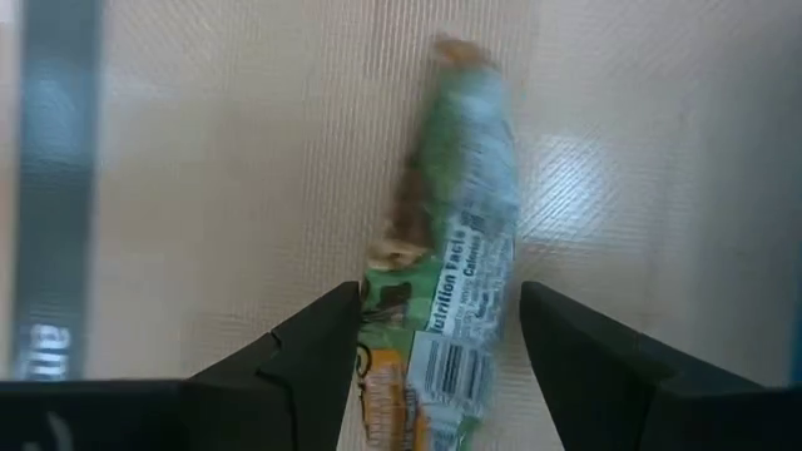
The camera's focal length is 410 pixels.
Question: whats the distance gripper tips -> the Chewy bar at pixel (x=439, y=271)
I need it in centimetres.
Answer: 1.1 centimetres

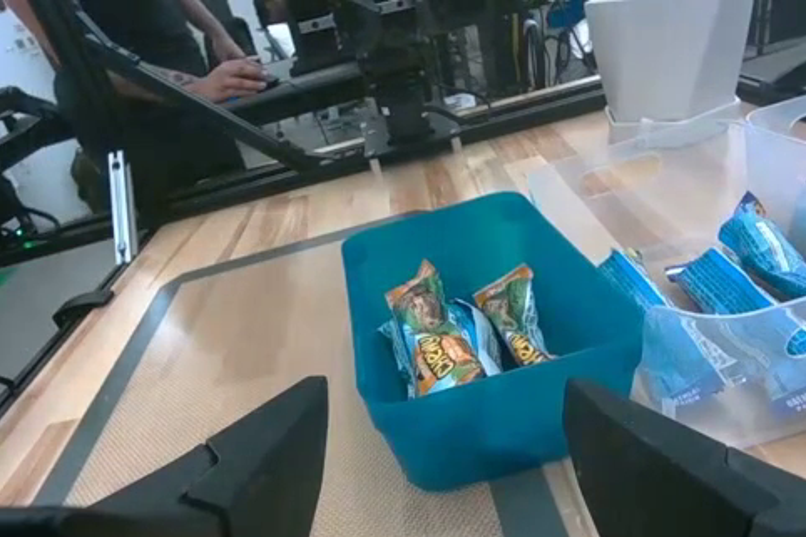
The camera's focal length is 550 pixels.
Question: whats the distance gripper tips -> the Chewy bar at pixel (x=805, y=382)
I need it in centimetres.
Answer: 19.6 centimetres

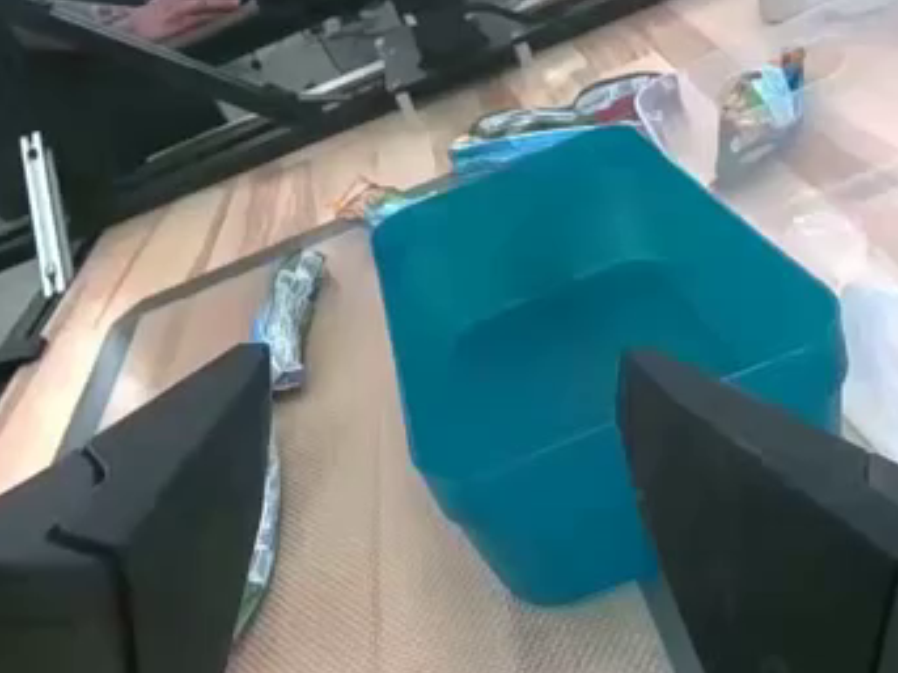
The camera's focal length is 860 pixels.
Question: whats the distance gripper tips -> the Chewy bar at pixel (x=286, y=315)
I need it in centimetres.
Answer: 36.7 centimetres

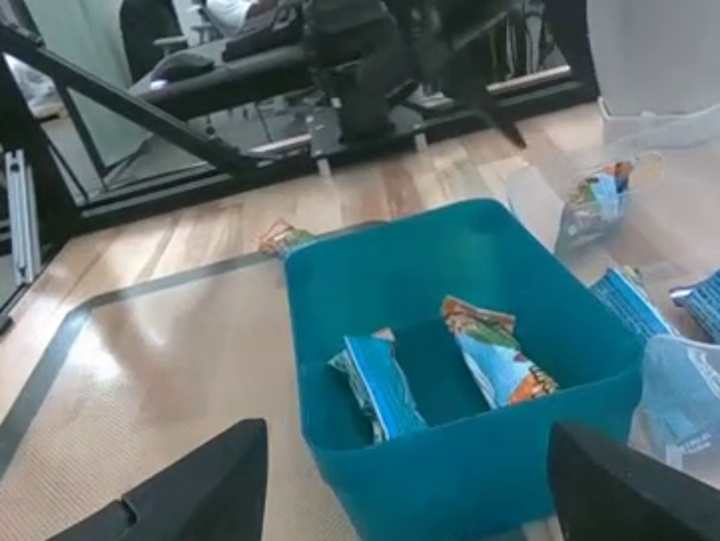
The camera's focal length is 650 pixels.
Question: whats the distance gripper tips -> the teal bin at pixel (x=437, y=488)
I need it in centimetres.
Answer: 13.5 centimetres

